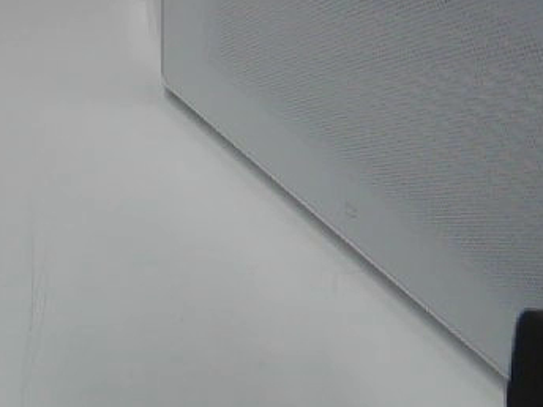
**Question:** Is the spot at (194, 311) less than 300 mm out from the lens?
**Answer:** Nope

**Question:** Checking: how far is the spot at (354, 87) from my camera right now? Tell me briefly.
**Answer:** The spot at (354, 87) appears at a camera distance of 389 mm.

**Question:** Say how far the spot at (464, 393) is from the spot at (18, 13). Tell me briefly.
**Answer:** The distance separating the spot at (464, 393) and the spot at (18, 13) is roughly 424 mm.

